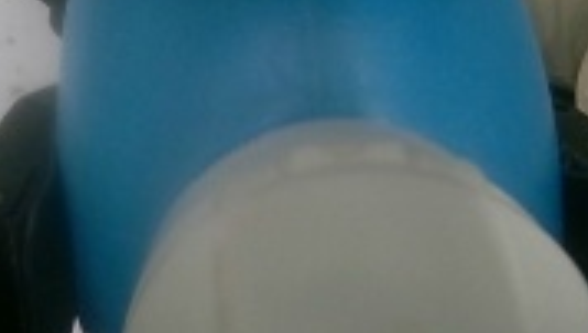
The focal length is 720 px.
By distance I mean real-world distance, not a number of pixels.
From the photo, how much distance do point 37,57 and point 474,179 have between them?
0.29 metres

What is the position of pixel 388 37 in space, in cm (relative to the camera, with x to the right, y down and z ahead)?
(0.9, -1.3, 7.3)

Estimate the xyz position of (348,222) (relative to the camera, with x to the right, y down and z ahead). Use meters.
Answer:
(0.004, 0.004, 0.058)

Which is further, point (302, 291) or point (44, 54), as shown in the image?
point (44, 54)

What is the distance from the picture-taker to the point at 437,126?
2.89 inches

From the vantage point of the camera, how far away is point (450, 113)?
0.07 meters

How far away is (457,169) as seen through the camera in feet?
0.21

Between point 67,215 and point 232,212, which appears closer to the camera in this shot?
point 232,212

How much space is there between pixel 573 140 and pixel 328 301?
0.168ft

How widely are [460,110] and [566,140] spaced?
24 millimetres

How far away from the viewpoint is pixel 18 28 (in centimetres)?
31.0

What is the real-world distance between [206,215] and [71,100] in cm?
3.1

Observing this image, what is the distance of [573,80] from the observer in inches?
20.13

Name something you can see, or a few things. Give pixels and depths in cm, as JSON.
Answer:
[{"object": "white cap", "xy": [368, 324], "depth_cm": 5.5}]

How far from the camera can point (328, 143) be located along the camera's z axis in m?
0.06

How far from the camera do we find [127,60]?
0.07 m

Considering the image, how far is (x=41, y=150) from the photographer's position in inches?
3.31
